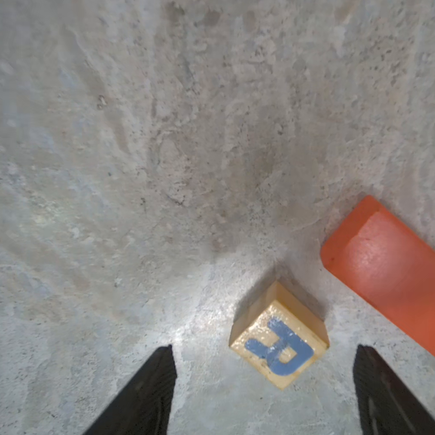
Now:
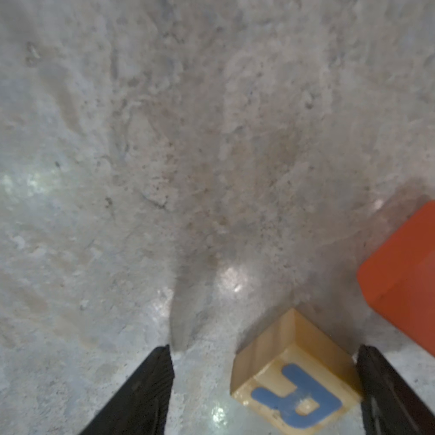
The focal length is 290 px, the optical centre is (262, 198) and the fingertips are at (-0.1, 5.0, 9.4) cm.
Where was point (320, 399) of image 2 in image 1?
[297, 348]
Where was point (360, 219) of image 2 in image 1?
[319, 210]
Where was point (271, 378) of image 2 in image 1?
[260, 331]
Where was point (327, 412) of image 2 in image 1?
[303, 359]
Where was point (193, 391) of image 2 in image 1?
[198, 358]
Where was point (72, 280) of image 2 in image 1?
[111, 262]
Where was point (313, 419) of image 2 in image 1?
[292, 367]
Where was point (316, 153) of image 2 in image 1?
[287, 164]
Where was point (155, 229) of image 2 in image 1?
[175, 220]
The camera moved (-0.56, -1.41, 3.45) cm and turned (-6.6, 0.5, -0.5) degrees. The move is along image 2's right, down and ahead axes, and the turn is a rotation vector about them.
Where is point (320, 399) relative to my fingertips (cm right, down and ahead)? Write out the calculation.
In image 1: (297, 348)
Lens distortion: small
Corrected for the turn = (297, 348) rotated by (6.6, -0.5, 0.5) degrees = (292, 308)
Disparity in y = 308 − 399 = -91 px
Pixels from centre = 308 − 198 = 110 px
Depth = (focal length × move down − pixels from centre × move ahead) / disparity = (290 × (-1.41) − 110 × 3.45) / (-91) = (-408.9 − 379.5) / (-91) = -788.4 / (-91) = 8.7 cm
Right of the camera ≈ 1.8 cm
Down from the camera ≈ 5.6 cm
Offset = (right, down, depth) − fingertips = (1.8, 5.6, 8.7) − (-0.1, 5.0, 9.4) = (1.9, 0.6, -0.7) cm
Would closing now pinch that exact spot? yes
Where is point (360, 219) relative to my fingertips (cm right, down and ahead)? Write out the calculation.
In image 1: (319, 210)
Lens distortion: small
Corrected for the turn = (319, 210) rotated by (6.6, -0.5, 0.5) degrees = (317, 177)
Disparity in x = 317 − 360 = -43 px
Pixels from centre = 317 − 262 = 55 px
Depth = (focal length × move right − pixels from centre × move ahead) / disparity = (290 × (-0.56) − 55 × 3.45) / (-43) = (-162.4 − 189.75) / (-43) = -352.15 / (-43) = 8.2 cm
Right of the camera = (x − centre x) × depth / focal length = (360 − 262) × 8.2 / 290 = 2.8 cm
Down from the camera = (y − centre y) × depth / focal length = (219 − 198) × 8.2 / 290 = 0.6 cm
Offset = (right, down, depth) − fingertips = (2.8, 0.6, 8.2) − (-0.1, 5.0, 9.4) = (2.9, -4.4, -1.2) cm
Would closing now pinch that exact spot? no
